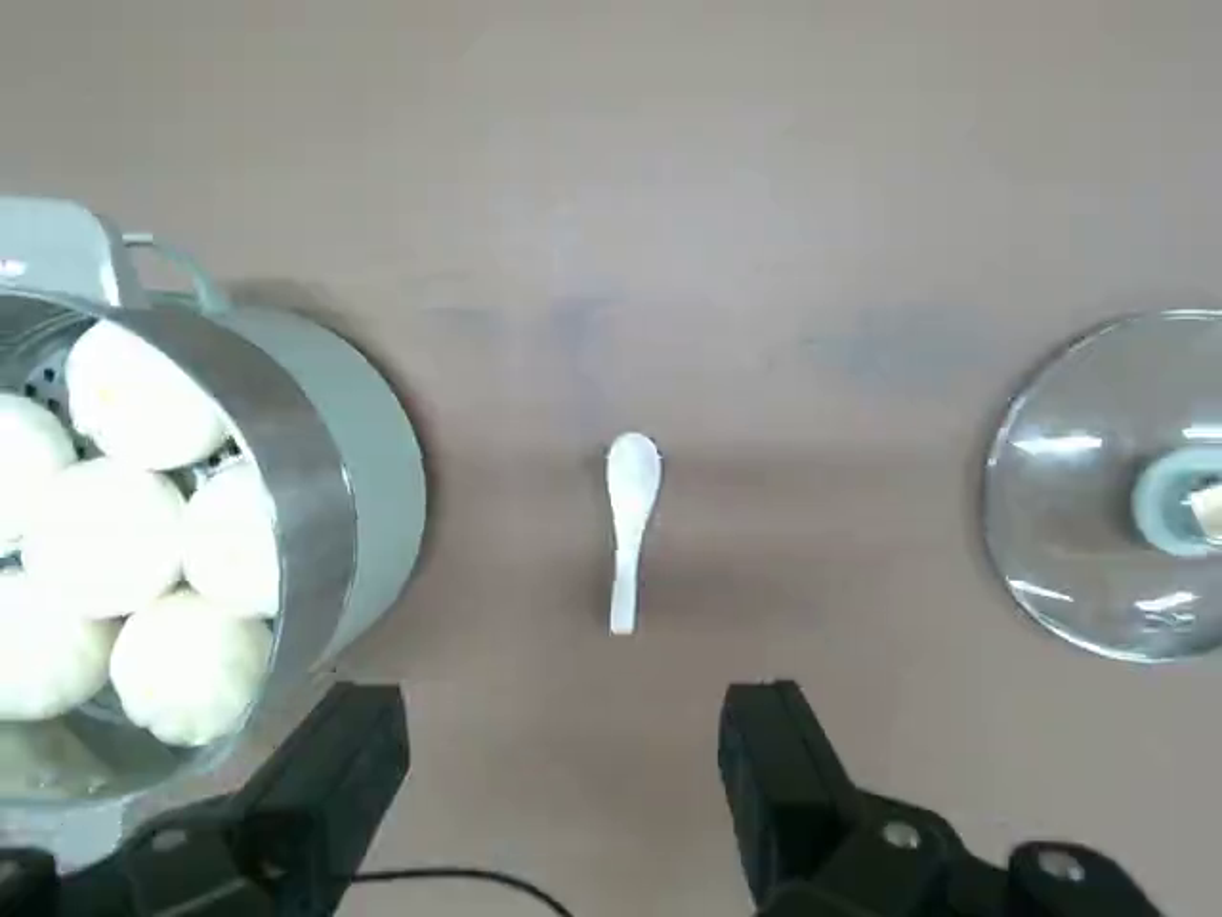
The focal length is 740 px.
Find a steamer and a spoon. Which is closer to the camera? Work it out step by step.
Steamer: at (361, 516), depth ≈ 39.3 cm
Spoon: at (629, 528), depth ≈ 51.0 cm
Compare the depths: 39.3 < 51.0
Closer: steamer
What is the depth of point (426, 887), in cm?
57.8
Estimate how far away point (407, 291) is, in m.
0.51
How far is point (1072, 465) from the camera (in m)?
0.49
